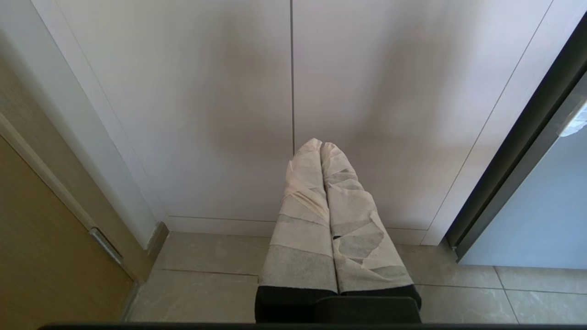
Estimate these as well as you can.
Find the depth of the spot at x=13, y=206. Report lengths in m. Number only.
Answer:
0.536
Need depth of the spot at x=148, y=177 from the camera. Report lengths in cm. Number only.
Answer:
88.4
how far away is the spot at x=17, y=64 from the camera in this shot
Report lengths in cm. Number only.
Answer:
52.1
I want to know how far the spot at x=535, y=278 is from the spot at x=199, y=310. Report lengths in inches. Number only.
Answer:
44.5
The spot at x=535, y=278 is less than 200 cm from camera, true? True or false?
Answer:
True.
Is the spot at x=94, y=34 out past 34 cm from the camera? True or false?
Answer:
True.
